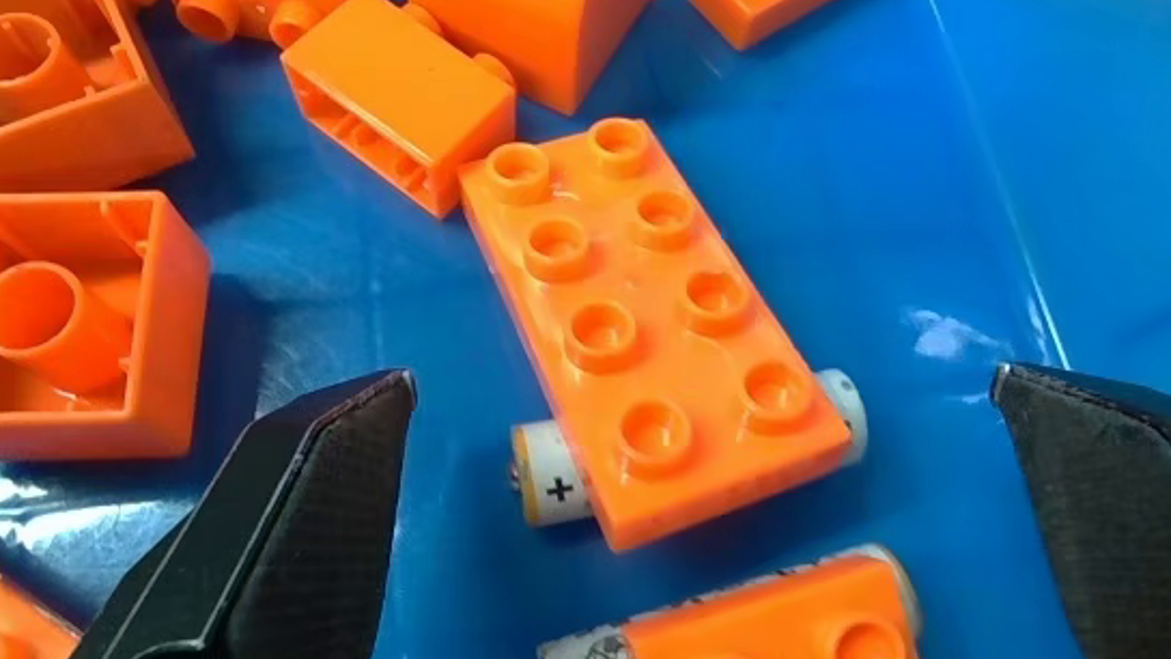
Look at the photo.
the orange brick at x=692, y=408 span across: 3 cm
